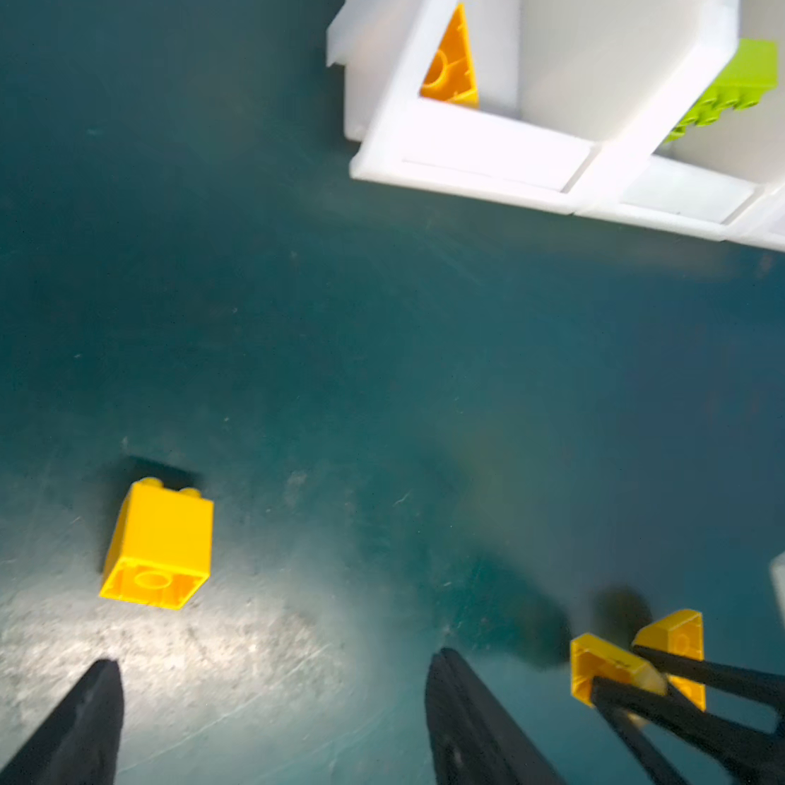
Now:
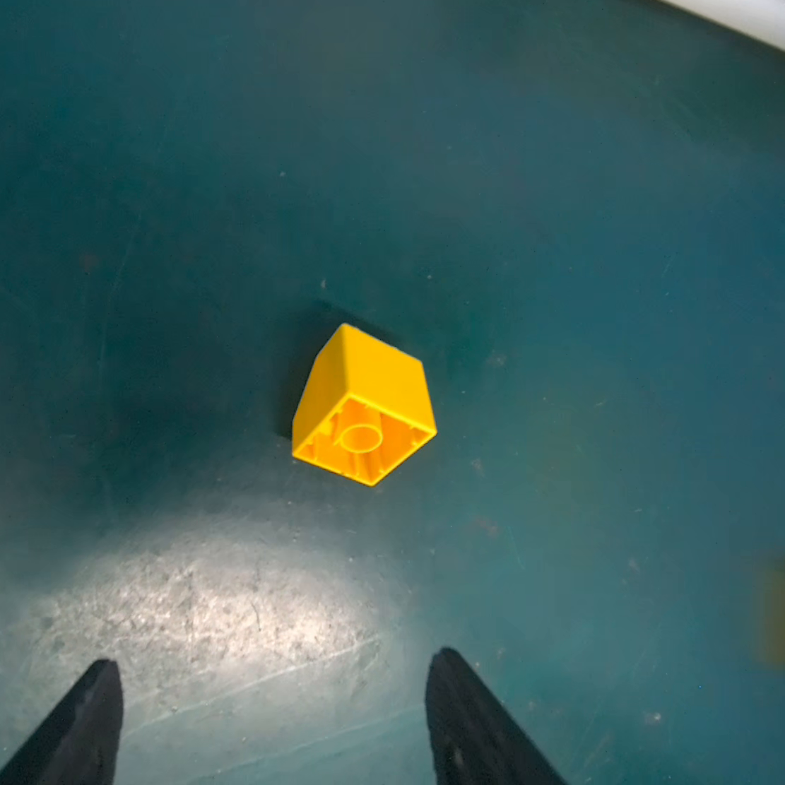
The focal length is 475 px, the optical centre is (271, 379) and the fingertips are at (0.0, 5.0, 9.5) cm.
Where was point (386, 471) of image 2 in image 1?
[185, 599]
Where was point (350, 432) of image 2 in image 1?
[142, 577]
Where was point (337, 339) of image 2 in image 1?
[130, 497]
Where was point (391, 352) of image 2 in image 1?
[182, 500]
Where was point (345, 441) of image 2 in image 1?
[141, 581]
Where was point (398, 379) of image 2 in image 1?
[179, 531]
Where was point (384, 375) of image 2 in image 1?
[162, 532]
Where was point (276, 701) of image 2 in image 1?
out of view
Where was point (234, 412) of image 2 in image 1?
[49, 558]
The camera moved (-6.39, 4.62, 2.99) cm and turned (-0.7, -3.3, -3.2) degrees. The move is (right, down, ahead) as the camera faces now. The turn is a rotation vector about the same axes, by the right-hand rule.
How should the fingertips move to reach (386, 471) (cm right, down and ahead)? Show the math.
In image 1: (185, 599)
Lens distortion: small
Without the rotation = (185, 599) rotated by (0.7, 3.3, 3.2) degrees = (202, 586)
Parallax in x = 202 − 386 = -184 px
Pixels from centre = 202 − 271 = -69 px
Depth = (focal length × move right − pixels from centre × move ahead) ÷ parallax = (475 × (-6.39) − (-69) × 2.99) ÷ (-184) = (-3035.25 − (-206.31)) ÷ (-184) = -2828.94 ÷ (-184) = 15.4 cm
Right of the camera ≈ 3.7 cm
Down from the camera ≈ 2.8 cm
From the fingertips = (right, down, depth) − fingertips = (3.7, 2.8, 15.4) − (0.0, 5.0, 9.5) = (3.7, -2.2, 5.9) cm
Between the fingers? no
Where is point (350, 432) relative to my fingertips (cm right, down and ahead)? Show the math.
In image 1: (142, 577)
Lens distortion: small
Without the rotation = (142, 577) rotated by (0.7, 3.3, 3.2) degrees = (161, 561)
Parallax in x = 161 − 350 = -189 px
Pixels from centre = 161 − 271 = -110 px
Depth = (focal length × move right − pixels from centre × move ahead) ÷ parallax = (475 × (-6.39) − (-110) × 2.99) ÷ (-189) = (-3035.25 − (-328.9)) ÷ (-189) = -2706.35 ÷ (-189) = 14.3 cm
Right of the camera = (x − centre x) × depth ÷ focal length = (350 − 271) × 14.3 ÷ 475 = 2.4 cm
Down from the camera = (y − centre y) × depth ÷ focal length = (432 − 379) × 14.3 ÷ 475 = 1.6 cm
From the fingertips = (right, down, depth) − fingertips = (2.4, 1.6, 14.3) − (0.0, 5.0, 9.5) = (2.4, -3.4, 4.8) cm
Between the fingers? no
